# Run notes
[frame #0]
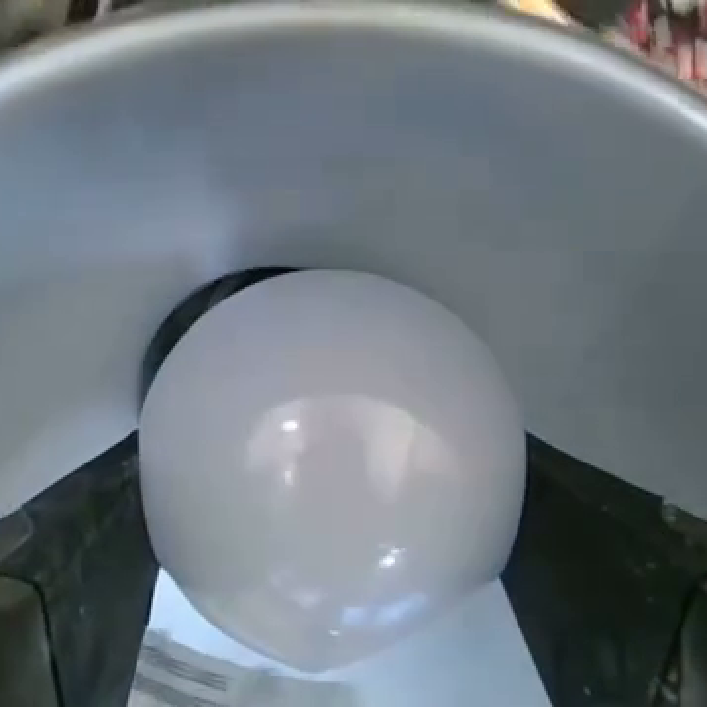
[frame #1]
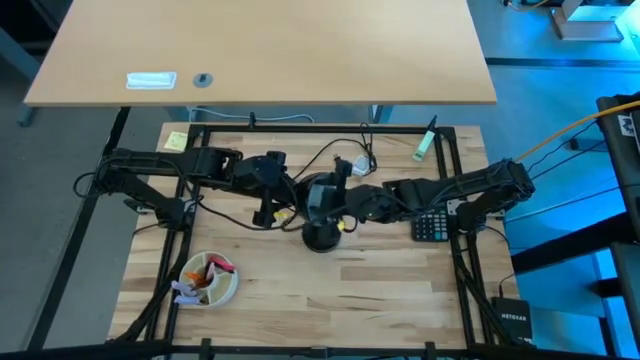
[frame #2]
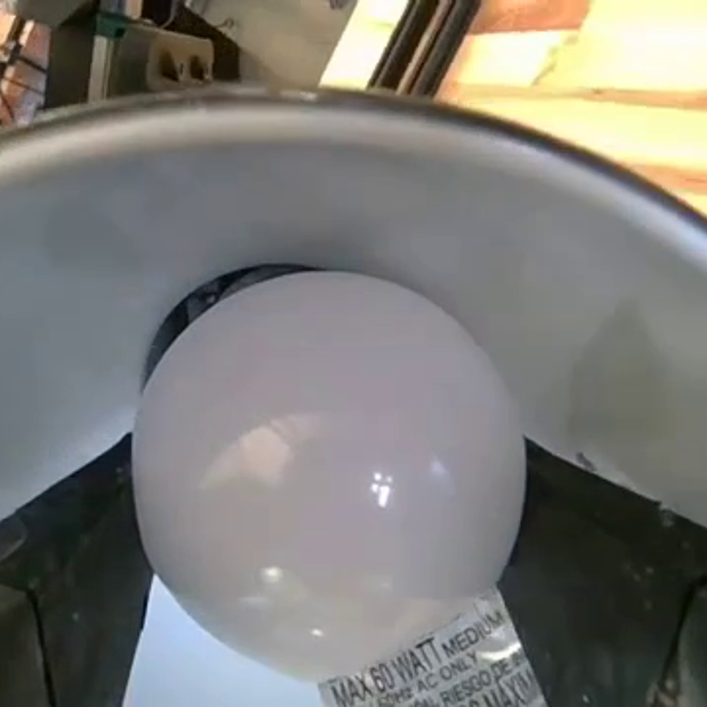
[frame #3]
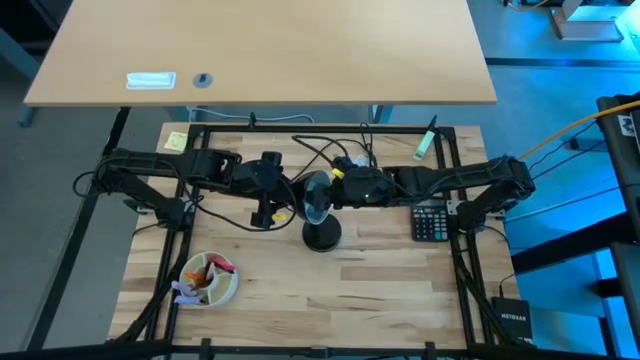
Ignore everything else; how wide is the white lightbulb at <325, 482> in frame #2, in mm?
About 49 millimetres.
